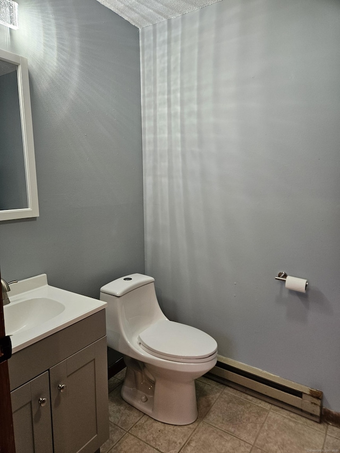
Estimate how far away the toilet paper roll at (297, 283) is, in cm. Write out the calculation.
Edges: (285, 281), (307, 286)
Actual size ≈ 12.4 cm
Size in the image = √((307 - 285)² + (286 - 281)²) = 23 px
Focal length ≈ 310 px
Distance = focal length × actual size / size in the image = 310 × 12.4 / 23 = 167.1 cm
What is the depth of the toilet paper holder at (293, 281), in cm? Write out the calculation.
Edges: (275, 276), (307, 288)
Actual size ≈ 19.5 cm
Size in the image = √((307 - 275)² + (288 - 276)²) = 34 px
Distance = focal length × actual size / size in the image = 310 × 19.5 / 34 = 177.8 cm
